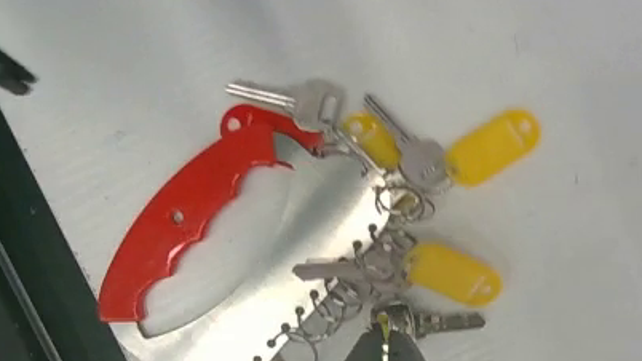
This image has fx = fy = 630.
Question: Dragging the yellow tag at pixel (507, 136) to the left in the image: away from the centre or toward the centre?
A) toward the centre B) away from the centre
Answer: A) toward the centre

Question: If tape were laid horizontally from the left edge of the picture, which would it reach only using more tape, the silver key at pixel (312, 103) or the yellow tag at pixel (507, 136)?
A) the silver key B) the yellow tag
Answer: B) the yellow tag

